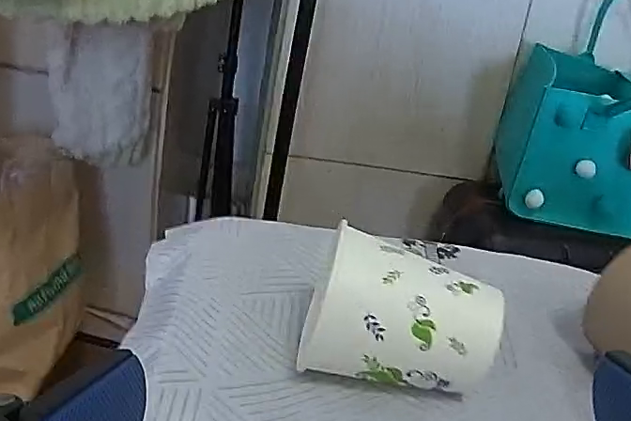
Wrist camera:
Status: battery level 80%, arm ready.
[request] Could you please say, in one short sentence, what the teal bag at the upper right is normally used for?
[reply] It is normally used for carrying things.
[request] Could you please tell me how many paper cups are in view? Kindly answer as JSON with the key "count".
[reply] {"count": 1}
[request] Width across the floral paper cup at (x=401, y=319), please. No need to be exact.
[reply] 8 centimetres
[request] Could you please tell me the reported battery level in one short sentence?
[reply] The battery level is 80%.
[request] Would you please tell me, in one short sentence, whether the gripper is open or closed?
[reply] The gripper is open.
